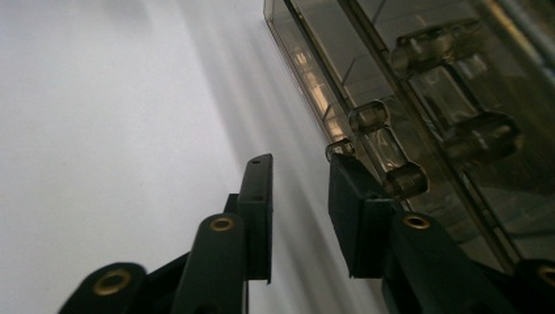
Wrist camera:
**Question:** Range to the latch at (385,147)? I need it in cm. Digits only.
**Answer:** 9.9

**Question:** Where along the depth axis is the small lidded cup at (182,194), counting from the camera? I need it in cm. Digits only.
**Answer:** Not visible.

